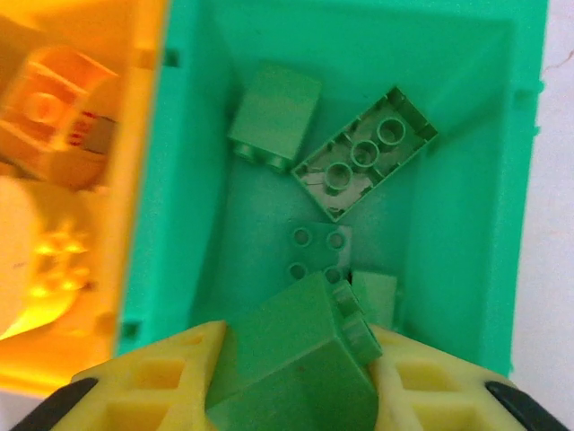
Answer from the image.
the green bin at pixel column 448, row 225 distance (gripper tips): 0.083 m
gripper tip distance to the green brick at pixel column 287, row 360: 0.030 m
